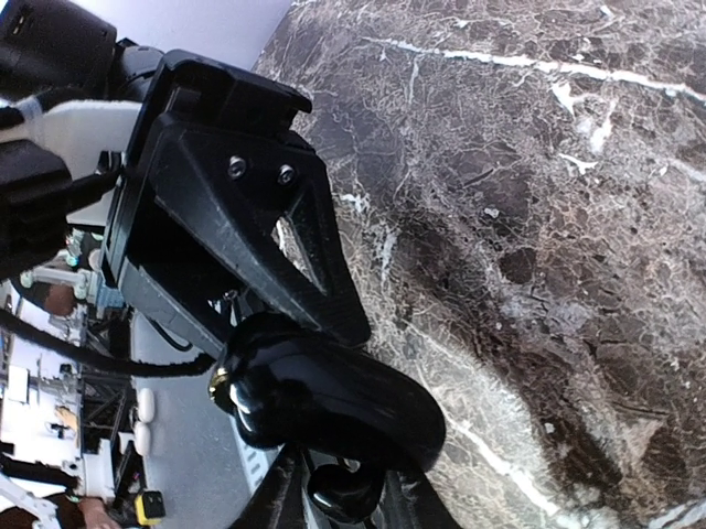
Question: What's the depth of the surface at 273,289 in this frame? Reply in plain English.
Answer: From the lens, the surface at 273,289 is about 9.5 cm away.

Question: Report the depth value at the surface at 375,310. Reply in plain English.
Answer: From the lens, the surface at 375,310 is about 20.5 cm away.

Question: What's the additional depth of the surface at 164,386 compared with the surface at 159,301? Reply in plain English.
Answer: The range offset of the surface at 164,386 beyond the surface at 159,301 is 35.4 cm.

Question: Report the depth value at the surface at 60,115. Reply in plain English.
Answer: Measured from the camera, the surface at 60,115 is 8.6 cm away.

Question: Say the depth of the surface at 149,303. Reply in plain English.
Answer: From the viewpoint of this photo, the surface at 149,303 is 11.7 cm away.

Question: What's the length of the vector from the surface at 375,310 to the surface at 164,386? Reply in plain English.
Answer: The segment joining the surface at 375,310 and the surface at 164,386 has a length of 40.0 cm.

